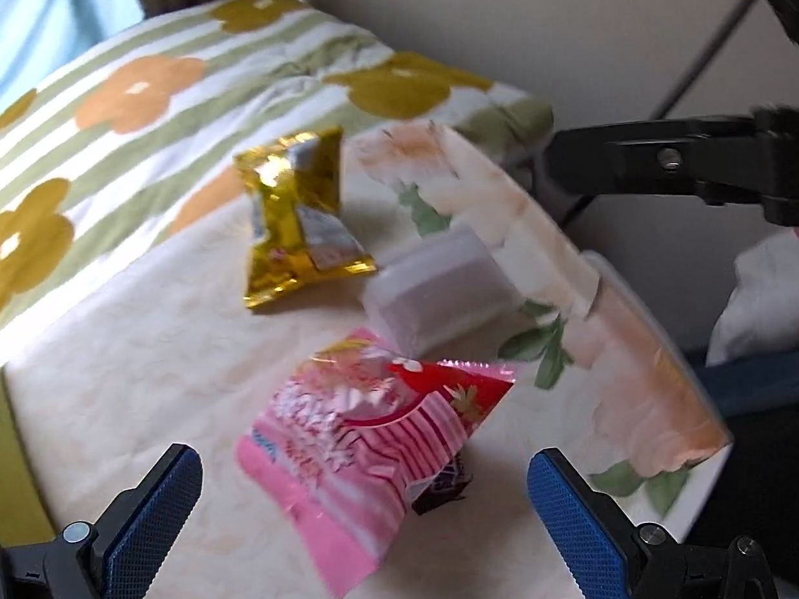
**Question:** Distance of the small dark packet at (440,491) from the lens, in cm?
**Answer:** 20.4 cm

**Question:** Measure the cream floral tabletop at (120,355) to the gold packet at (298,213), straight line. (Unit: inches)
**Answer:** 6.0 in

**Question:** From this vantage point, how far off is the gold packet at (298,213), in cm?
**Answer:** 22.4 cm

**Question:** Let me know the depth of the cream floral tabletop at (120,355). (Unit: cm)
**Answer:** 23.1 cm

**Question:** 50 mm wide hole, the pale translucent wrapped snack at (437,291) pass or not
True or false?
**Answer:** false

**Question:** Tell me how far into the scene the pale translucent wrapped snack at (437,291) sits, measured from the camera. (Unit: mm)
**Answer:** 227 mm

